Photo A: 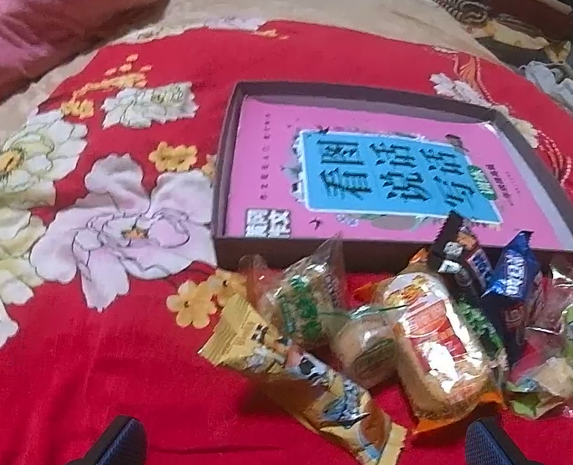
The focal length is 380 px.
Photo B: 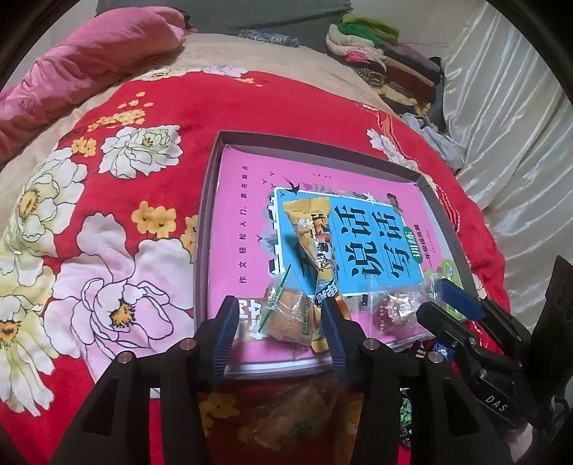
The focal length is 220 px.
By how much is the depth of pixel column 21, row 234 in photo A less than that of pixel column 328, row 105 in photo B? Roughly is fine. 0.14 metres
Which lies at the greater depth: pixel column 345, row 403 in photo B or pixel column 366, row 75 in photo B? Pixel column 366, row 75 in photo B
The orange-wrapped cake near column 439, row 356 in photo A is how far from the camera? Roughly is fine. 0.17 metres
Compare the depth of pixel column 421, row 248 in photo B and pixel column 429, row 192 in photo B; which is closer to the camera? Pixel column 421, row 248 in photo B
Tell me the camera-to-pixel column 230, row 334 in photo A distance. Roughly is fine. 0.16 metres
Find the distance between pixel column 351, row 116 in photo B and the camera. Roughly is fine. 0.40 metres
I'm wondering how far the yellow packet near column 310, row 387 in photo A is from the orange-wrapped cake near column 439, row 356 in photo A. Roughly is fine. 0.07 metres
